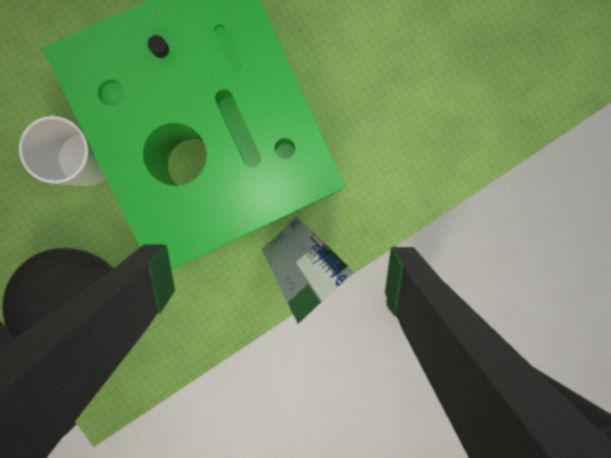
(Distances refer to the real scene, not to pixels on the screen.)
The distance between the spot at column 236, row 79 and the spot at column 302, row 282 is 18.3 cm.
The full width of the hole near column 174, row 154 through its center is 5.4 cm.
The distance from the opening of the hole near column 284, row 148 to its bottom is 2.1 cm.
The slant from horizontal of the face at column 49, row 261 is 54°.
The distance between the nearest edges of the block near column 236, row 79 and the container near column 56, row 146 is 0.6 cm.
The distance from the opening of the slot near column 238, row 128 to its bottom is 1.8 cm.
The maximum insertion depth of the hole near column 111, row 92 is 0.6 cm.
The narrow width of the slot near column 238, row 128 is 1.6 cm.
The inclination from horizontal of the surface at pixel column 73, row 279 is 0°.
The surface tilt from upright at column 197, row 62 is 90°.
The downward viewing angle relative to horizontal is 87°.
